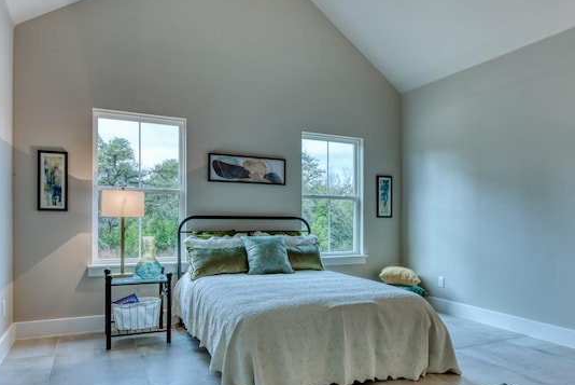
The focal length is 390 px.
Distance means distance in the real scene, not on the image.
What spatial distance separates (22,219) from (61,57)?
161 centimetres

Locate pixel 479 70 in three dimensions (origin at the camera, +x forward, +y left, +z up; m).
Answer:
(4.62, -2.17, 1.38)

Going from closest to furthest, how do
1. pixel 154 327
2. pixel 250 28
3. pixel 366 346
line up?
pixel 366 346 < pixel 154 327 < pixel 250 28

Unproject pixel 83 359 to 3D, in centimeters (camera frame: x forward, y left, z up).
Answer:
(303, 166, -136)

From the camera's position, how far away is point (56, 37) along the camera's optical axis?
12.3ft

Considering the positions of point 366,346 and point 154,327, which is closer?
point 366,346

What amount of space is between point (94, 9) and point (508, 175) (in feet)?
15.2

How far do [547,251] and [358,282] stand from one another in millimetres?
1992

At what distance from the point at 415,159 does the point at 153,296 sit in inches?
150

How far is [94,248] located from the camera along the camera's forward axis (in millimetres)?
3806

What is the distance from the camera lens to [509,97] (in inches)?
169

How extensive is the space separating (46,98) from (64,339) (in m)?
2.29

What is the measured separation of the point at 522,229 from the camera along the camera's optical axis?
411 cm

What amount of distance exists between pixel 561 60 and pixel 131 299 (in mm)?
4606

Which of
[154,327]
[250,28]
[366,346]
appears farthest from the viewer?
[250,28]

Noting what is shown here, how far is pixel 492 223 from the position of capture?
173 inches

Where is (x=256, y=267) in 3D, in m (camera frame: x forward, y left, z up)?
(3.73, 0.30, -0.73)

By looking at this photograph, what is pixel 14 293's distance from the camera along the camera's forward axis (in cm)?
345

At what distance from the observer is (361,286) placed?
317cm

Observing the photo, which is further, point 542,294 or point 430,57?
point 430,57

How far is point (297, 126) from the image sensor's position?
16.2 feet

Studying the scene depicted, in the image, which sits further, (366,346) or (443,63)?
(443,63)

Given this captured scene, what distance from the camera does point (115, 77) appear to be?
13.0 feet
